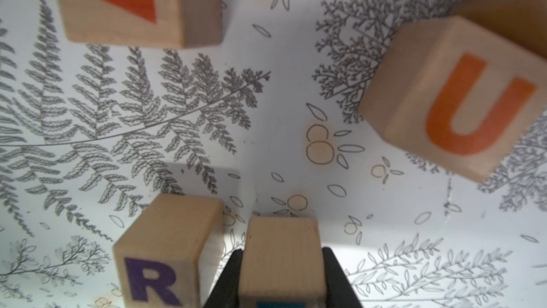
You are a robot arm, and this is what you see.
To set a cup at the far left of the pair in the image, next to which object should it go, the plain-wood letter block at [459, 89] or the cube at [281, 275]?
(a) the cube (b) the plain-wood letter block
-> a
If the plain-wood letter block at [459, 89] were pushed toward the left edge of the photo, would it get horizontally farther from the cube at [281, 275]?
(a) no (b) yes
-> a
